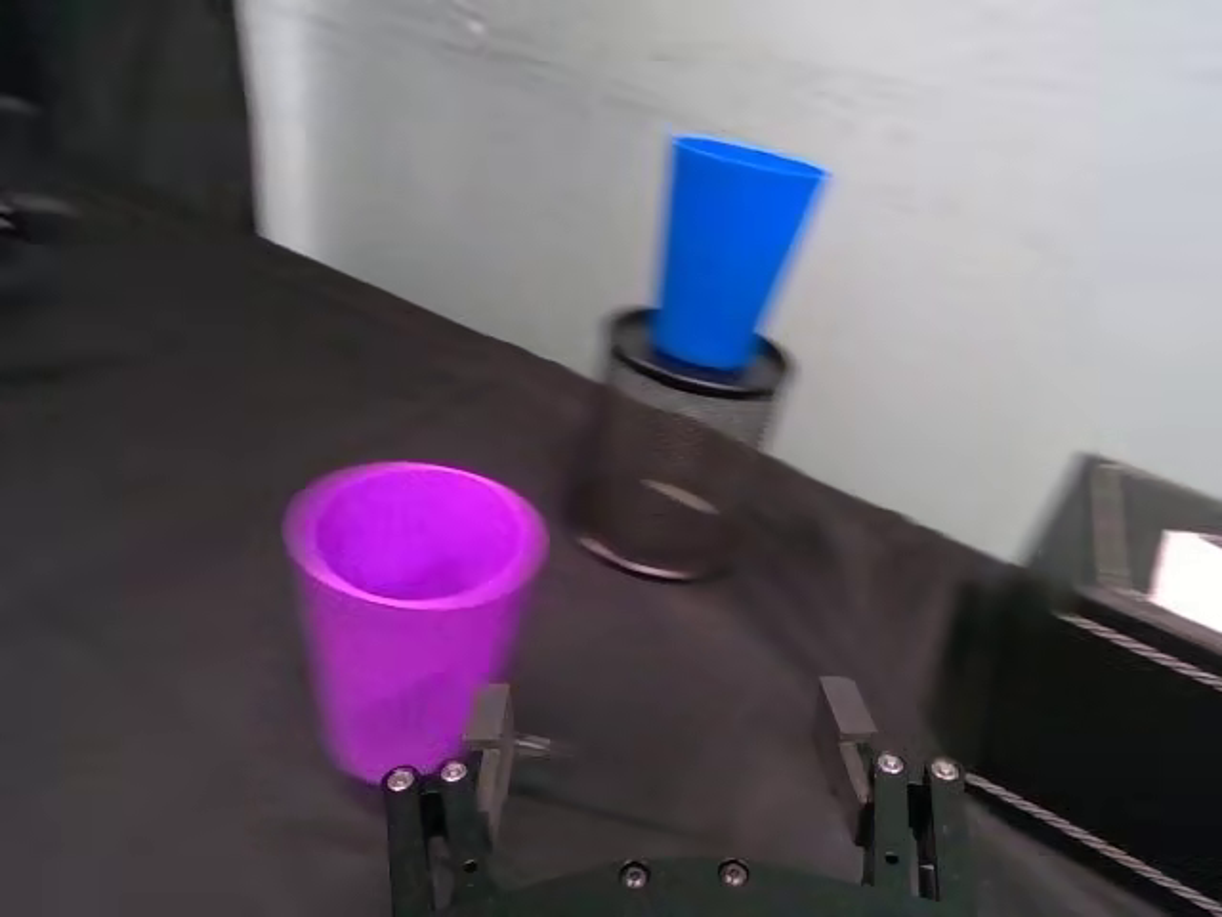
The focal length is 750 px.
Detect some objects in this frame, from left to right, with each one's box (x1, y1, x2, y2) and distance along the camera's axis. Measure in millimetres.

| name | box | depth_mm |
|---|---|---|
| purple plastic cup | [284, 462, 548, 783] | 243 |
| black mesh container | [569, 309, 787, 581] | 311 |
| blue plastic cup | [653, 138, 827, 371] | 275 |
| black box | [934, 457, 1222, 915] | 232 |

